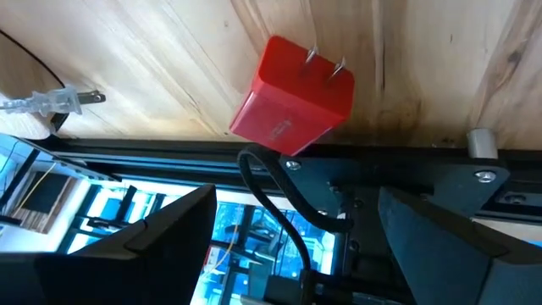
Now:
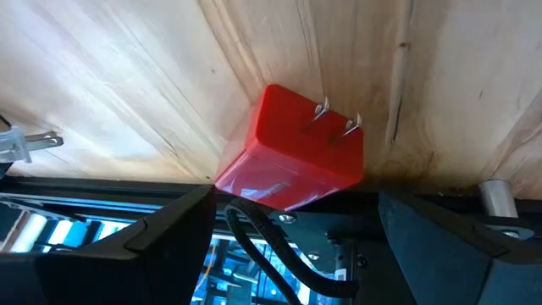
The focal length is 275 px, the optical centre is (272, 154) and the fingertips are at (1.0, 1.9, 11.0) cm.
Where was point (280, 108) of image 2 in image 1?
[280, 55]
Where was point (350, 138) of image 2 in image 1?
[338, 79]
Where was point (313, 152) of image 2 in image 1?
[307, 91]
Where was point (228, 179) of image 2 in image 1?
[240, 120]
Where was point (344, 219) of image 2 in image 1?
[342, 164]
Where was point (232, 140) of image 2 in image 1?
[244, 92]
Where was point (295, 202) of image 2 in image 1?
[298, 146]
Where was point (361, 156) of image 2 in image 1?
[350, 96]
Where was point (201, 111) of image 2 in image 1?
[218, 65]
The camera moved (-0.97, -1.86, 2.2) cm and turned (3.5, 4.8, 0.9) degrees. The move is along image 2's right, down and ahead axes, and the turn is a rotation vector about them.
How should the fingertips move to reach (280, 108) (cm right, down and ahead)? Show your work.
Same point in image 1: (280, 55)
Lens distortion: small
Without the rotation = (280, 55) rotated by (-3.5, -4.8, -0.9) degrees = (256, 74)
Disparity in y = 74 - 108 = -34 px
Pixels from centre = 74 - 154 = -80 px
Depth = (focal length * move down - pixels from centre * move ahead) / disparity = (275 * (-1.86) - (-80) * 2.2) / (-34) = (-511.5 - (-176)) / (-34) = -335.5 / (-34) = 9.9 cm
Right of the camera = (x - centre x) * depth / focal length = (280 - 272) * 9.9 / 275 = 0.3 cm
Down from the camera = (y - centre y) * depth / focal length = (108 - 154) * 9.9 / 275 = -1.7 cm
Offset = (right, down, depth) - fingertips = (0.3, -1.7, 9.9) - (1.0, 1.9, 11.0) = (-0.7, -3.6, -1.1) cm
Between the fingers? no
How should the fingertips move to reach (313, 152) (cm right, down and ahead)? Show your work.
Same point in image 1: (307, 91)
Lens distortion: small
Without the rotation = (307, 91) rotated by (-3.5, -4.8, -0.9) degrees = (283, 108)
Disparity in y = 108 - 152 = -44 px
Pixels from centre = 108 - 154 = -46 px
Depth = (focal length * move down - pixels from centre * move ahead) / disparity = (275 * (-1.86) - (-46) * 2.2) / (-44) = (-511.5 - (-101.2)) / (-44) = -410.3 / (-44) = 9.3 cm
Right of the camera = (x - centre x) * depth / focal length = (313 - 272) * 9.3 / 275 = 1.4 cm
Down from the camera = (y - centre y) * depth / focal length = (152 - 154) * 9.3 / 275 = -0.1 cm
Offset = (right, down, depth) - fingertips = (1.4, -0.1, 9.3) - (1.0, 1.9, 11.0) = (0.4, -2.0, -1.7) cm
Between the fingers? no
